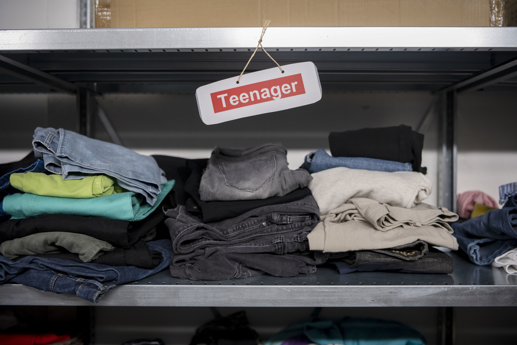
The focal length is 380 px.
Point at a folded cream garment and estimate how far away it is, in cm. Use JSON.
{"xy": [374, 237], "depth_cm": 74.9}
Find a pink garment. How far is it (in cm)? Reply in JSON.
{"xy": [470, 200], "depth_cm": 111.1}
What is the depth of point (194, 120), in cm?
119.3
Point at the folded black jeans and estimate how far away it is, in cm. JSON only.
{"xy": [241, 238], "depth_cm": 78.5}
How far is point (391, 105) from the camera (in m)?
1.186
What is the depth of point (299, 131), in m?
1.195
